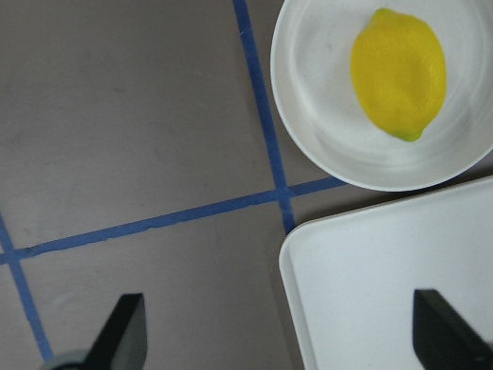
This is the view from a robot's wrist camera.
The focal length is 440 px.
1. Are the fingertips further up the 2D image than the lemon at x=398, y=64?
No.
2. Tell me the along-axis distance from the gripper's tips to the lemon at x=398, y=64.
14.2 centimeters.
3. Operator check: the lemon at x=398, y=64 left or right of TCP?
Right.
